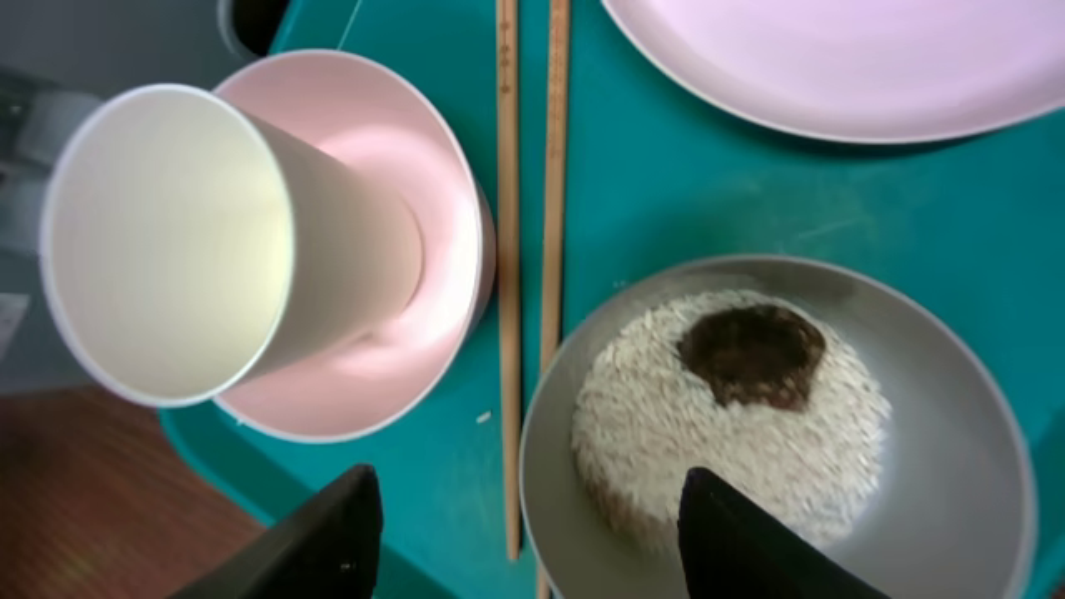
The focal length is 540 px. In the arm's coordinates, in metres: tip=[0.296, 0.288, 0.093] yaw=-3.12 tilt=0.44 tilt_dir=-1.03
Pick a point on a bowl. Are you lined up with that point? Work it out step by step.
Bowl: pixel (941, 541)
Going straight down, the gripper lands at: (582, 401)
Error right in the picture ≈ 0.091 m
Error up in the picture ≈ -0.027 m
Picture right, in the arm's axes = (cos(yaw), sin(yaw)) = (cos(-3.12), sin(-3.12)) = (-1.000, -0.022)
Picture up, in the arm's axes = (-sin(yaw), cos(yaw)) = (0.022, -1.000)
Move = error right × picture right + error up × picture up = 0.091 × (-1.000, -0.022) + (-0.027) × (0.022, -1.000) = (-0.092, 0.025) m
New position = tip + move = (0.296, 0.288) + (-0.092, 0.025) = (0.204, 0.313) m
Length of the move = √((-0.092)² + 0.025²) = 0.095 m
Lined up (within 0.02 m)? 0.095 ≥ 0.02, so no
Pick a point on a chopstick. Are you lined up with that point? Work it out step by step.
Chopstick: pixel (505, 155)
Going straight down, the gripper lands at: (582, 401)
Error right in the picture ≈ -0.031 m
Error up in the picture ≈ 0.080 m
Picture right, in the arm's axes = (cos(yaw), sin(yaw)) = (cos(-3.12), sin(-3.12)) = (-1.000, -0.022)
Picture up, in the arm's axes = (-sin(yaw), cos(yaw)) = (0.022, -1.000)
Move = error right × picture right + error up × picture up = -0.031 × (-1.000, -0.022) + 0.080 × (0.022, -1.000) = (0.033, -0.079) m
New position = tip + move = (0.296, 0.288) + (0.033, -0.079) = (0.329, 0.209) m
Length of the move = √(0.033² + (-0.079)²) = 0.086 m
Lined up (within 0.02 m)? 0.086 ≥ 0.02, so no
